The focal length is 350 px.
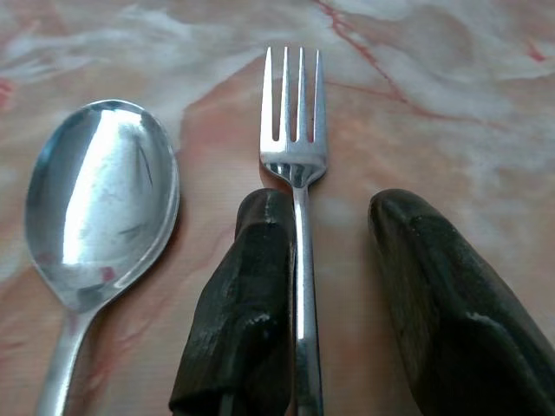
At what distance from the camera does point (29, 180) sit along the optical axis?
10.6 centimetres

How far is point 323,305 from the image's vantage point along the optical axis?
3.52 inches

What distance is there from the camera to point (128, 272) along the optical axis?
3.49 inches

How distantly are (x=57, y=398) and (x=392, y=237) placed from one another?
8.4cm

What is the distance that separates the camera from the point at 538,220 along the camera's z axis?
113mm

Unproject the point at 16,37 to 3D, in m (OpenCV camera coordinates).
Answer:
(-0.113, -0.072, 0.149)

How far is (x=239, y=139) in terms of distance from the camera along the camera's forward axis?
0.397ft

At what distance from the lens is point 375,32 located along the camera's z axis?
17.4cm

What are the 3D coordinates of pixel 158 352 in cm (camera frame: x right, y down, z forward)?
(-2.8, 3.5, 8.0)

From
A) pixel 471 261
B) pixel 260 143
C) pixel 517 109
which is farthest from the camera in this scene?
pixel 517 109

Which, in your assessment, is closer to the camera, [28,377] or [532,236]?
[28,377]

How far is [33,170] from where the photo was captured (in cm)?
10.6

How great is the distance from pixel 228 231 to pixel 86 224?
39 millimetres

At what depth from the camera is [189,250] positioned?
0.310 ft

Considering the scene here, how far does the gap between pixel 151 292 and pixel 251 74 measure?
0.097m

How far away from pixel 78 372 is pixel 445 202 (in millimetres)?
115

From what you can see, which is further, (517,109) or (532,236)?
(517,109)

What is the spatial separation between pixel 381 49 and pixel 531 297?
0.124 m

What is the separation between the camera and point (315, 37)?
0.542 feet

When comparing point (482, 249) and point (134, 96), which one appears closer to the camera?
point (482, 249)

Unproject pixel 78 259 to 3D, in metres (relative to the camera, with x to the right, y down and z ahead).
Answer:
(-0.052, 0.015, 0.090)

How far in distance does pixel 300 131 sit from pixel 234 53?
0.186 ft

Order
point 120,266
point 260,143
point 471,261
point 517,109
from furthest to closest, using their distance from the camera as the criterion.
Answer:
point 517,109 > point 260,143 > point 120,266 > point 471,261
